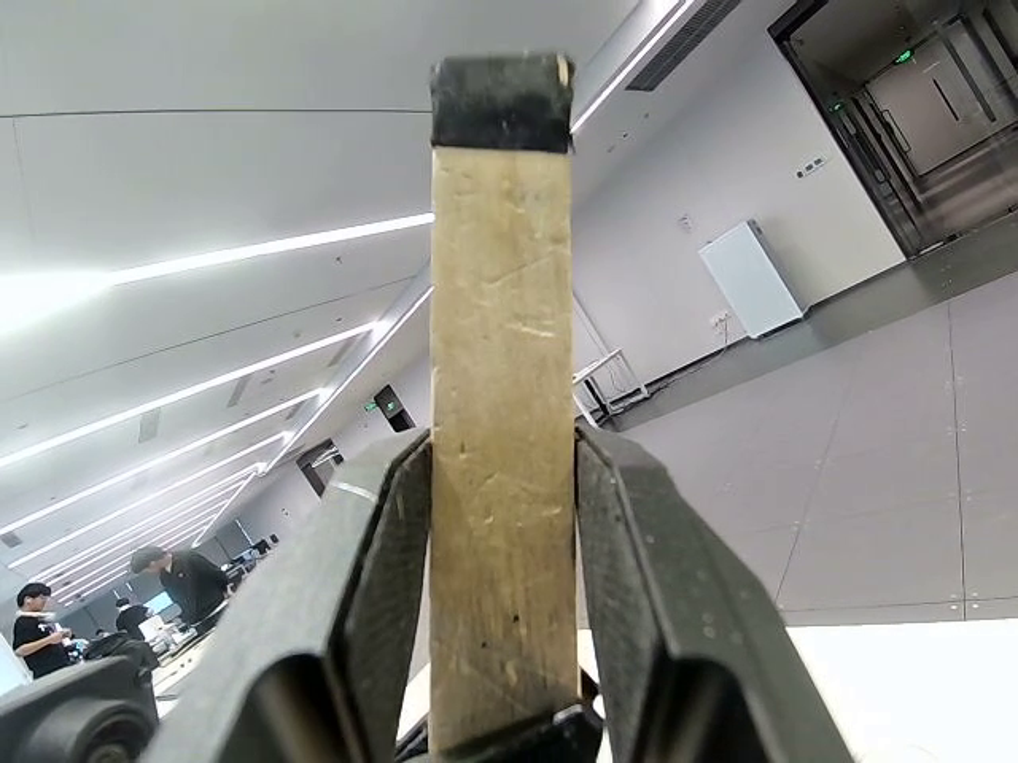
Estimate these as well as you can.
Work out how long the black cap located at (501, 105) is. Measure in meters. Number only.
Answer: 0.028
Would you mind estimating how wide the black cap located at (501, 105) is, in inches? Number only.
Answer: 0.7
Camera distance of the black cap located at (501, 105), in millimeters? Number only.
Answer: 95
